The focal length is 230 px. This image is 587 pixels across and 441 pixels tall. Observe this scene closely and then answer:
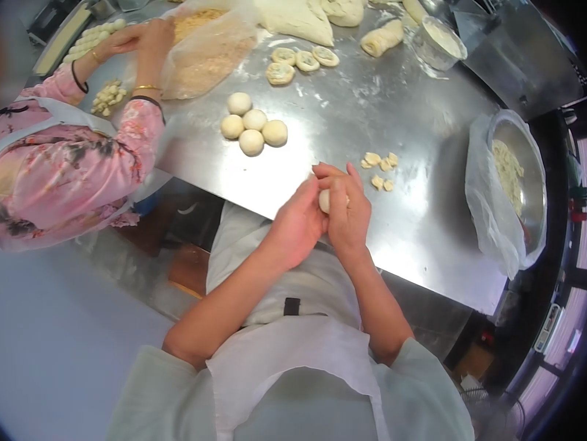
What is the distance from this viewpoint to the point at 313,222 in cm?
34.5

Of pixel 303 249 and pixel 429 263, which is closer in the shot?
pixel 303 249

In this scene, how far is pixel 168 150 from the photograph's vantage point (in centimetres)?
39.3

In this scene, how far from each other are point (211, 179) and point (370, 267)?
321 mm

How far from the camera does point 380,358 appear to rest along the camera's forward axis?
34.8 cm

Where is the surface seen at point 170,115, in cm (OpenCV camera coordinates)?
(-25.9, -22.5, 39.1)

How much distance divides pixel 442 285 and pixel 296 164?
437 mm

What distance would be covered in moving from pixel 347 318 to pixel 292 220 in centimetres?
24.4

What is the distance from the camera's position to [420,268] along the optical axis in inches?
17.00

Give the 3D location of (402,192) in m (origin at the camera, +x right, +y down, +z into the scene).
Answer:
(0.225, -0.055, 0.424)

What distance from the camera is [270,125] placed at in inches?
14.82

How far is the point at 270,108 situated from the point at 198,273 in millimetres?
454

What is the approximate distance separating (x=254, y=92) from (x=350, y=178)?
0.888 feet

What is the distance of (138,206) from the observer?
485 millimetres

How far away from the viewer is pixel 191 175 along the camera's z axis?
39.3cm

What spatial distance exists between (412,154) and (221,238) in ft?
1.606

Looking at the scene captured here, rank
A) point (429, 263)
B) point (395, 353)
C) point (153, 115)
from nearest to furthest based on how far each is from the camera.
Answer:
1. point (153, 115)
2. point (395, 353)
3. point (429, 263)

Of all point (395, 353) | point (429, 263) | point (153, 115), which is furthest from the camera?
point (429, 263)

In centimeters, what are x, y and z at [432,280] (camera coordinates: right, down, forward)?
(32.0, 13.7, 43.3)

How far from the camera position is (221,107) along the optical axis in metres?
0.398

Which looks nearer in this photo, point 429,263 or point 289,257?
point 289,257

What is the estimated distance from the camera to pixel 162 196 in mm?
579
